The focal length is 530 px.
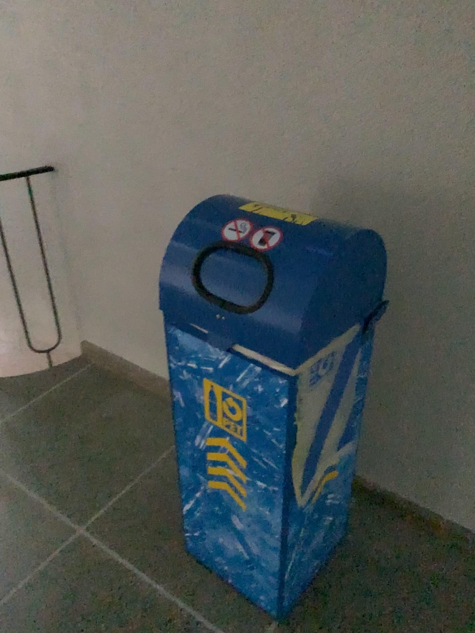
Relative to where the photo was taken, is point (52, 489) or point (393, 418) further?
point (52, 489)

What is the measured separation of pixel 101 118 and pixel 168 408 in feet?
3.84

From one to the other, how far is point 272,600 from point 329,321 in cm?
84

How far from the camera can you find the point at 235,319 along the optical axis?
107 centimetres

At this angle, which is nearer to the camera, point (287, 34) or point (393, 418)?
point (287, 34)

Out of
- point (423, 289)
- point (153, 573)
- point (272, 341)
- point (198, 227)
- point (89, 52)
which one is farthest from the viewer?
point (89, 52)

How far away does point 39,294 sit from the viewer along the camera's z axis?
8.78 ft

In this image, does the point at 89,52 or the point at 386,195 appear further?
the point at 89,52

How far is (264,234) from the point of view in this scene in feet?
3.52

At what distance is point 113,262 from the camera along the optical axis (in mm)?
2166

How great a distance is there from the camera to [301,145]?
1431mm

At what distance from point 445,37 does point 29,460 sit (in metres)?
1.88

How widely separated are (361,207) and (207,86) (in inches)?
22.6

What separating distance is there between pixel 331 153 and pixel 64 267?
4.96 feet

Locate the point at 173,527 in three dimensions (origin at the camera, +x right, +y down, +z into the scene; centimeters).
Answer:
(-21, 72, 174)

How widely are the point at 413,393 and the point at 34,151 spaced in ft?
5.73

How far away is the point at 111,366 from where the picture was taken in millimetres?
2471

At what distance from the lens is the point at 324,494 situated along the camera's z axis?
4.72ft

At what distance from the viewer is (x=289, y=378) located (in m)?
1.04

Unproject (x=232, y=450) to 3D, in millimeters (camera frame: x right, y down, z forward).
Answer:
(-9, 339, 1267)

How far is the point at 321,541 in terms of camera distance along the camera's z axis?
1.54 meters

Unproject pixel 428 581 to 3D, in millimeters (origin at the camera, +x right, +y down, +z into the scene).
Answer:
(569, 807, 1562)

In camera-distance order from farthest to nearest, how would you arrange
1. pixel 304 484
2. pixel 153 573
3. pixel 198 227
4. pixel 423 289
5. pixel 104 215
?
pixel 104 215
pixel 153 573
pixel 423 289
pixel 304 484
pixel 198 227
